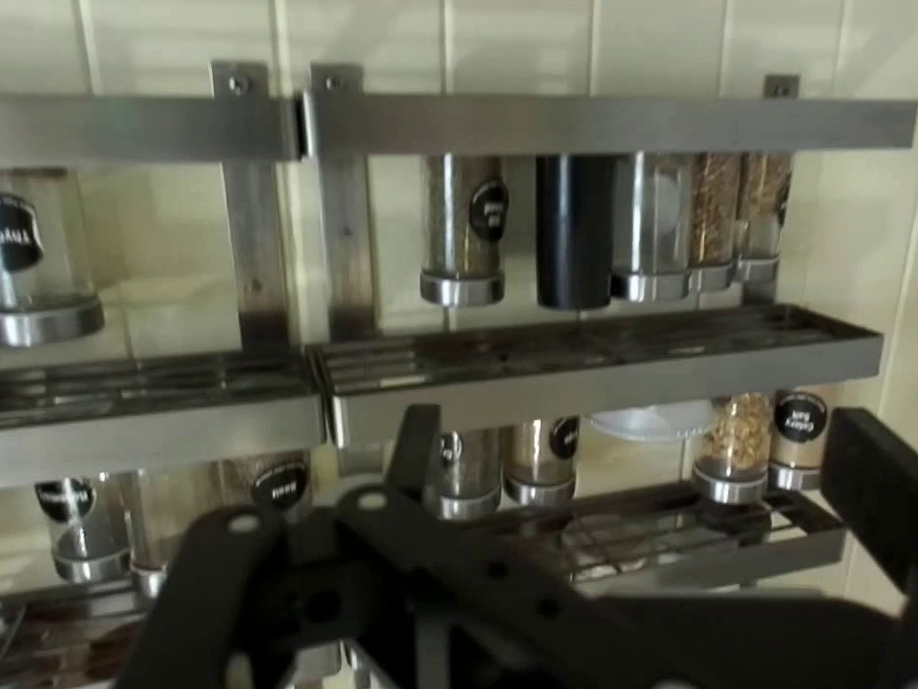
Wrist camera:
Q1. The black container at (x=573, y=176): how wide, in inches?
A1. Roughly 1.4 inches.

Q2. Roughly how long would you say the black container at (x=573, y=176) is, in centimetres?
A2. Roughly 7.1 centimetres.

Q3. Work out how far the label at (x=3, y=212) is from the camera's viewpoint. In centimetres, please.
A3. Roughly 28.2 centimetres.

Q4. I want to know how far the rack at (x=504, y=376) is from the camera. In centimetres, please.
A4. Roughly 33.8 centimetres.

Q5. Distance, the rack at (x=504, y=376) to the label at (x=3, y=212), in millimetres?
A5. Roughly 217 millimetres.

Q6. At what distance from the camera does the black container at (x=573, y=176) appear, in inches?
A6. Roughly 12.8 inches.

